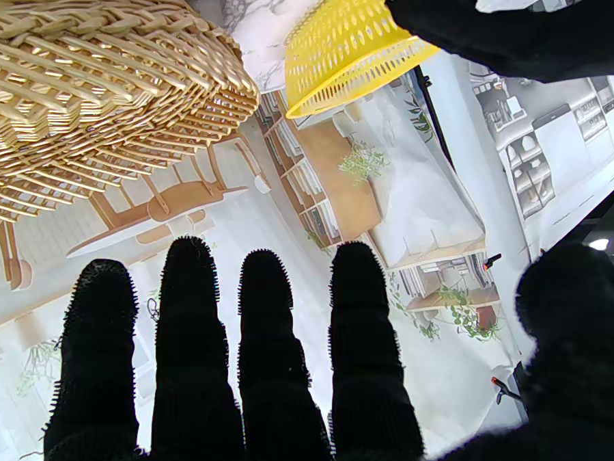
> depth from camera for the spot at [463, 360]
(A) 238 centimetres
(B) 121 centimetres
B
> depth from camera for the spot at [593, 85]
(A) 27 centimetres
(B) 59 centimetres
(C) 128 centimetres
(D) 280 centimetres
D
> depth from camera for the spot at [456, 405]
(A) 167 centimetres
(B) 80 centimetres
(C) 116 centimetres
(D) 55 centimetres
C
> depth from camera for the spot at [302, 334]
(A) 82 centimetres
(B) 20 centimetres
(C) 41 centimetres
A
